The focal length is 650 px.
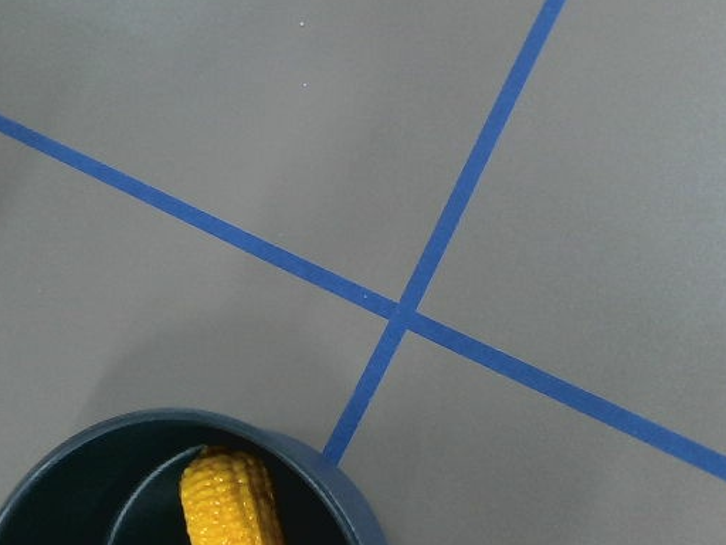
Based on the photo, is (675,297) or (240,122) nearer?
(675,297)

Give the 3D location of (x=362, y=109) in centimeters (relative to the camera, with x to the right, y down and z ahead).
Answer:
(-0.1, -9.1, 37.2)

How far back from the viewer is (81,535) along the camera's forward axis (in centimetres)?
31.5

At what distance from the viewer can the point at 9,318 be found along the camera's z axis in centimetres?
37.9

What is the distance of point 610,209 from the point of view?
1.097 ft

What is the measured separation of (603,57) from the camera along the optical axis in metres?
0.355

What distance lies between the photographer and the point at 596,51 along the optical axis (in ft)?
1.169

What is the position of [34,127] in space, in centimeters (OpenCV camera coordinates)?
(-20.8, -9.2, 41.0)

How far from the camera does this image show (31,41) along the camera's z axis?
0.427 meters

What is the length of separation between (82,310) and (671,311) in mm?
313

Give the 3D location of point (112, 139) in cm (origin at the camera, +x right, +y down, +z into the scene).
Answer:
(-15.3, -8.1, 39.7)

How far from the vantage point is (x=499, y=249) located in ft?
1.111

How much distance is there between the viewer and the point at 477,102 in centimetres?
36.1

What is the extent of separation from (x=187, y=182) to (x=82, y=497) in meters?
0.180

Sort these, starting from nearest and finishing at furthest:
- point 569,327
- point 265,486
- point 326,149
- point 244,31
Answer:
point 265,486 < point 569,327 < point 326,149 < point 244,31

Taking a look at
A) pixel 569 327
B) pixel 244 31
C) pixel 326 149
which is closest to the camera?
pixel 569 327

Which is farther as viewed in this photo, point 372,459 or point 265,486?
point 372,459

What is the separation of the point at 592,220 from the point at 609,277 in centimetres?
3.0

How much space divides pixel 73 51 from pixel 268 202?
176 millimetres

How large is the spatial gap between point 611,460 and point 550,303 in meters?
0.079

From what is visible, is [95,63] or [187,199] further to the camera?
[95,63]

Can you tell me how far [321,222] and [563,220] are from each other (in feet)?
0.414

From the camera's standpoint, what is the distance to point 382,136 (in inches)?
14.40
